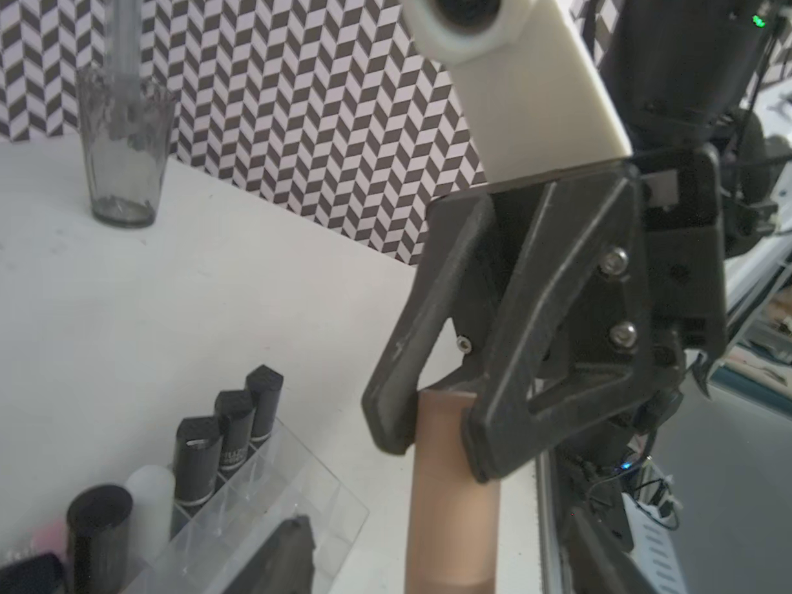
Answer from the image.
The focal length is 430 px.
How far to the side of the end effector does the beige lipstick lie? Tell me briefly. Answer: Maybe 0.6 cm to the right.
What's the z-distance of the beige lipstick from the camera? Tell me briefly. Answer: Depth: 9.5 cm.
